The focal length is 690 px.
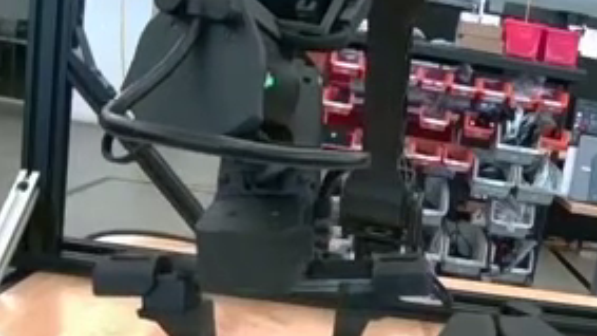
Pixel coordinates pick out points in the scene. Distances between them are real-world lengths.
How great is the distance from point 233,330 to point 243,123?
0.411 metres

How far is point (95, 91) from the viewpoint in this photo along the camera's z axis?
0.761m

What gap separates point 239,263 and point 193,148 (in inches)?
2.30

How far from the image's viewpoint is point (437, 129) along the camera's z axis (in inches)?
92.59

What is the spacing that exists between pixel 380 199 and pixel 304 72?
0.348m

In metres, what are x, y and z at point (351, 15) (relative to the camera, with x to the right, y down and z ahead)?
(0.031, -0.084, 0.384)

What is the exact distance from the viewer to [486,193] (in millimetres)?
2213

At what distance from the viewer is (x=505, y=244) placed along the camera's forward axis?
2292mm

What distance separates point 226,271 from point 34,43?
50.8cm

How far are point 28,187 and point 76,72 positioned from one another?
12.6cm

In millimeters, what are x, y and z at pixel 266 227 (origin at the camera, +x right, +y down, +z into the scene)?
(-13, 28, 325)

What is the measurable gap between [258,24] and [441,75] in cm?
210.2

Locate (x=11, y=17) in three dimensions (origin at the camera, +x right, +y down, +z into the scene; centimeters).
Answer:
(-193.4, -102.2, 522.6)

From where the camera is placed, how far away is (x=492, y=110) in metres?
2.334

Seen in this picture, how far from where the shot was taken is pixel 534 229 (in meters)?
2.229

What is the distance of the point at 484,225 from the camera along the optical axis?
2.221 m

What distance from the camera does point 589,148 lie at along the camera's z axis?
214.9cm

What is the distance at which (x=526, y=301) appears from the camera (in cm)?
79.8
